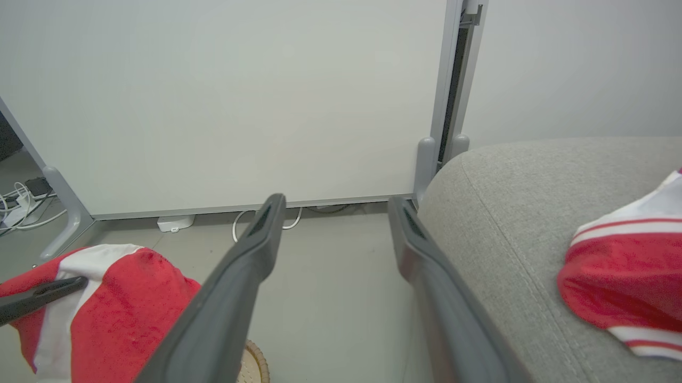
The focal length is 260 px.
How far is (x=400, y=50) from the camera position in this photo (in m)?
0.502

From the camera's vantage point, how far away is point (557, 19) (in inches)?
18.35

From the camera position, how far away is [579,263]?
0.155 m

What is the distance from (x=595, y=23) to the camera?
0.465 m

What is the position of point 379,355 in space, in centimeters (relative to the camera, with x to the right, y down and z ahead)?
(7.2, 29.1, 45.3)

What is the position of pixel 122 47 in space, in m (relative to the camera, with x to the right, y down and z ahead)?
(-0.419, -0.279, 0.485)

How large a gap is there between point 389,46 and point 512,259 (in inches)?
17.59

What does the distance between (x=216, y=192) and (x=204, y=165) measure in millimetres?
84

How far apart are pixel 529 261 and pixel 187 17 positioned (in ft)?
2.046

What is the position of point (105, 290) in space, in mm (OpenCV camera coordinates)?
(-179, 77, 193)

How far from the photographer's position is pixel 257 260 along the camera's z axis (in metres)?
0.077

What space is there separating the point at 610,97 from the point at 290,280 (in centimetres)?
83.3

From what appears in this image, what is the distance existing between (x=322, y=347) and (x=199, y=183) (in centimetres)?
49.0

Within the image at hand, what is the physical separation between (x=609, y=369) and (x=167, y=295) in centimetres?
30.0

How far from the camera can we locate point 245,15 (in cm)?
46.4

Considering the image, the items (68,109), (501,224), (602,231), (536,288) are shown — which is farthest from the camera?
(68,109)

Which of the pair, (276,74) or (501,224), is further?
(276,74)

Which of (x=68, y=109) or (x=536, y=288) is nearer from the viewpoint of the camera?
(x=536, y=288)

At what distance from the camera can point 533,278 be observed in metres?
0.185

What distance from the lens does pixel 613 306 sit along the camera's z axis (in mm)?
139

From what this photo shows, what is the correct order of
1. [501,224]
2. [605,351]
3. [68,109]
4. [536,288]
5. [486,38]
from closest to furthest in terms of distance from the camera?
[605,351]
[536,288]
[501,224]
[486,38]
[68,109]

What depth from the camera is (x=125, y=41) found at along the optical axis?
1.574 ft
